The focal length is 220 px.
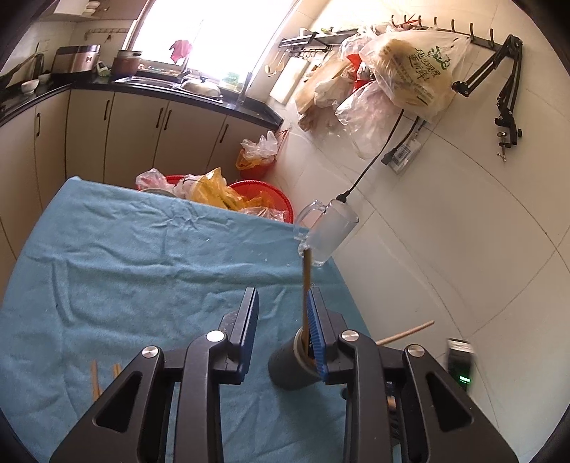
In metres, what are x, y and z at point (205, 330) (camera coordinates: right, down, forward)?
(-0.116, 0.144, 0.282)

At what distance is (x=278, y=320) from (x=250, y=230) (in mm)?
226

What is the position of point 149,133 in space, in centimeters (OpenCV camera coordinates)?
(-81.4, -59.9, 104.0)

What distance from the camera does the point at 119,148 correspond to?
1.015 meters

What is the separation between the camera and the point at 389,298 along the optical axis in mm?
534

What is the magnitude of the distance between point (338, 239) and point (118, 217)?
0.475 m

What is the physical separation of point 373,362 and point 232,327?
0.059 m

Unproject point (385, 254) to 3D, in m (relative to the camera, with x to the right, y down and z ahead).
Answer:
(0.284, 0.064, 0.575)

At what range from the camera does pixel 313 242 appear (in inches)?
20.11

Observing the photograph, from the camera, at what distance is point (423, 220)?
1.592ft

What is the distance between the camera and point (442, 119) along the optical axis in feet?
1.422

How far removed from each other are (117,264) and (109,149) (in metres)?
1.247

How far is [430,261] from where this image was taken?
0.453 m

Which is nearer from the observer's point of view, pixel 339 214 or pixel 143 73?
pixel 339 214

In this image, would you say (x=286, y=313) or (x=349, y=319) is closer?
(x=286, y=313)

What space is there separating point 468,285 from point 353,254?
14.80 inches

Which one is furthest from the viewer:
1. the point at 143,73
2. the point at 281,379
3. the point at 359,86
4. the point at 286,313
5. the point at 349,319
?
the point at 143,73

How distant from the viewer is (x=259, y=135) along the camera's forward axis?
1.298 m

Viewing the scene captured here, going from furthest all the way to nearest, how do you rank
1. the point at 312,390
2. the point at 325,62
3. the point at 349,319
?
the point at 325,62
the point at 349,319
the point at 312,390

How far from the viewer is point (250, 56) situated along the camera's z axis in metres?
1.341

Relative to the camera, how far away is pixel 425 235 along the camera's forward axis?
0.477 m

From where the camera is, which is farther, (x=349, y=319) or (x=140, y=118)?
(x=140, y=118)

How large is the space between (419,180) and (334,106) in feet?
1.485
